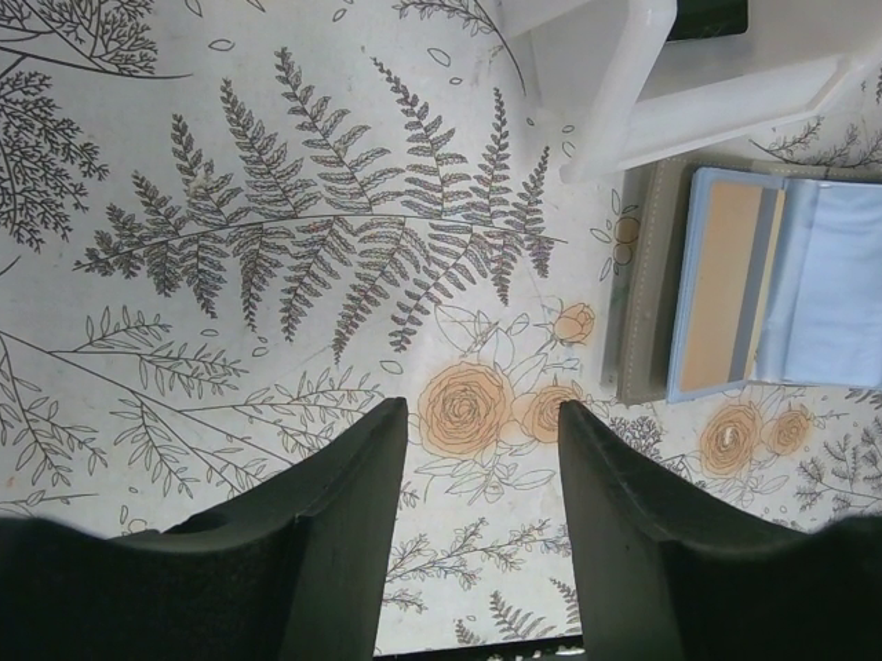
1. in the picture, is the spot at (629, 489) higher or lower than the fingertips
In the picture, the spot at (629, 489) appears lower than the fingertips.
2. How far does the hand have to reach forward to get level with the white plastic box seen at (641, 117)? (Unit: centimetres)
The white plastic box seen at (641, 117) is 8.7 cm ahead.
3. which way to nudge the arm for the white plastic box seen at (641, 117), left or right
Looks like right.
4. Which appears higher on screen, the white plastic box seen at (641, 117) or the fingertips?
The white plastic box seen at (641, 117) is higher in the photo.
